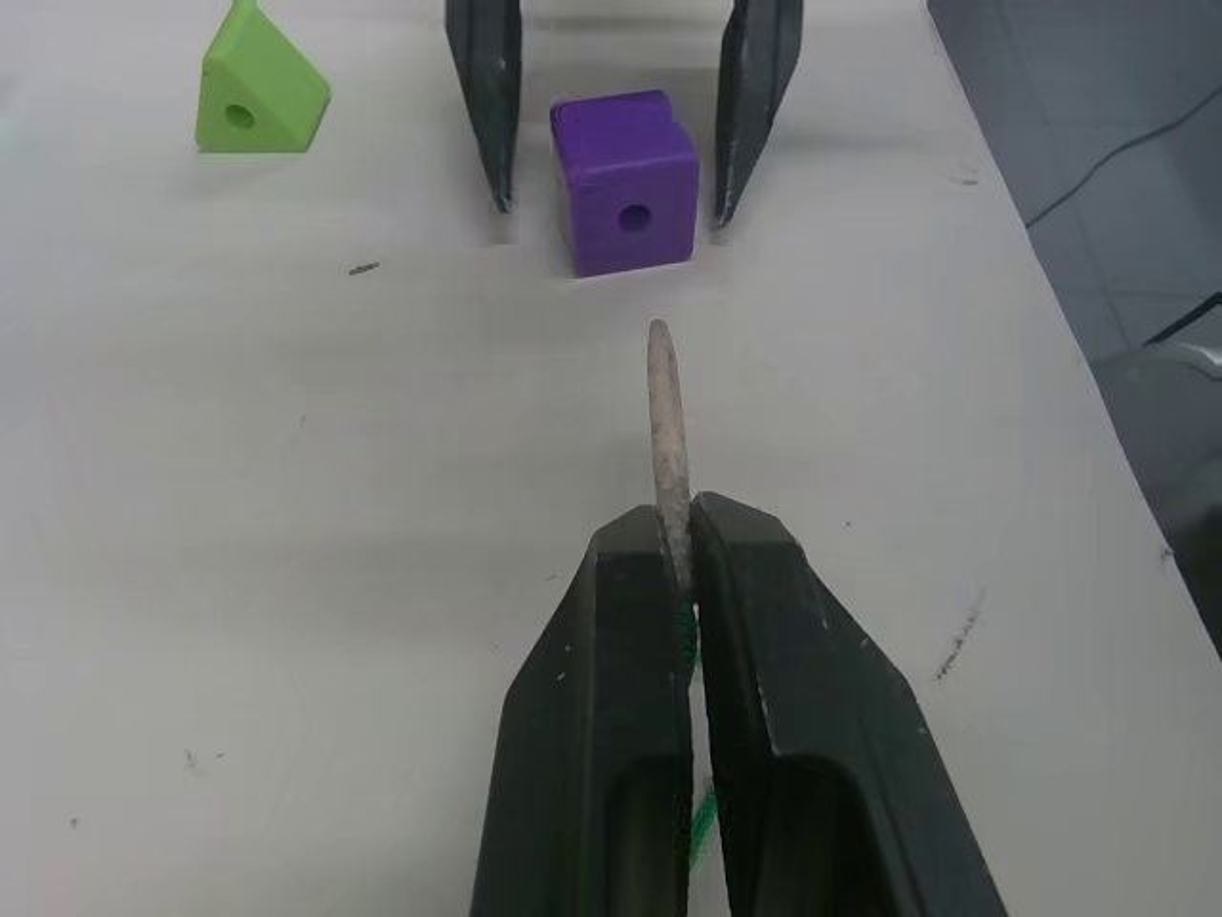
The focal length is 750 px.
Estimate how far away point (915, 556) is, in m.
0.132
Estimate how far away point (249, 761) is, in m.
0.114
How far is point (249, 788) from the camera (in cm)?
11.2
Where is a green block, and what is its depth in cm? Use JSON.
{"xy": [264, 96], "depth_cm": 19.3}
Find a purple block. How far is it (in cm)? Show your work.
Location: (631, 163)
Edges: (617, 96), (643, 266)
Apparent size = sqrt((643 - 617)**2 + (266 - 96)**2) = 172 px
True size ~ 3.8 cm
Depth = focal length * true size / apparent size = 750 * 3.8 / 172 = 16.6 cm
